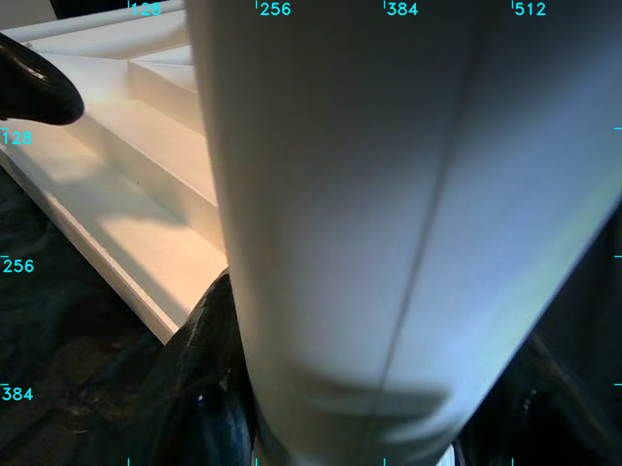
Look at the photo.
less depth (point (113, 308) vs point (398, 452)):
point (398, 452)
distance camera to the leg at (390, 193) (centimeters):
4.8
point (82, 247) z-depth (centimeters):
19.4
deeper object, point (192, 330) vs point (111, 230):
point (111, 230)
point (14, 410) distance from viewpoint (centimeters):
14.2
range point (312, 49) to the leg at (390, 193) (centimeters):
1.9
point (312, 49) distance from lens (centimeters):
4.3
